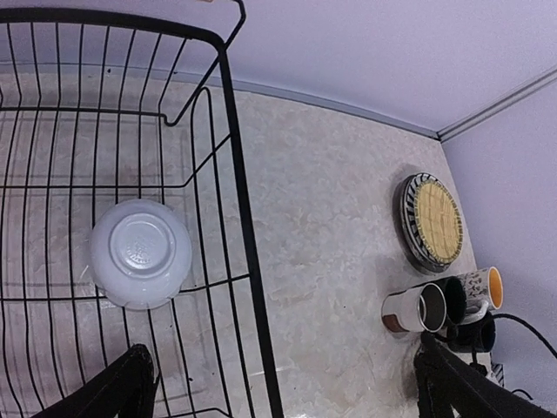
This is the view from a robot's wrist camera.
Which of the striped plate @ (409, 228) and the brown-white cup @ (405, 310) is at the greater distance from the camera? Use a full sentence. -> Of the striped plate @ (409, 228) and the brown-white cup @ (405, 310), the camera is farther from the striped plate.
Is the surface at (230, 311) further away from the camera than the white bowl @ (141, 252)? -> Yes.
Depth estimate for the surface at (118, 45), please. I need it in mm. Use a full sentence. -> The z-distance from the camera to the surface at (118, 45) is 339 mm.
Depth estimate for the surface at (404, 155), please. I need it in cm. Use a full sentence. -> The camera sees the surface at (404, 155) at a depth of 65.9 cm.
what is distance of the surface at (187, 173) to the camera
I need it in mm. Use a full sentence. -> From where the picture was taken, the surface at (187, 173) is about 376 mm away.
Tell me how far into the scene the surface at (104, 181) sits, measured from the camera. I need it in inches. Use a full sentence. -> The camera sees the surface at (104, 181) at a depth of 12.4 in.
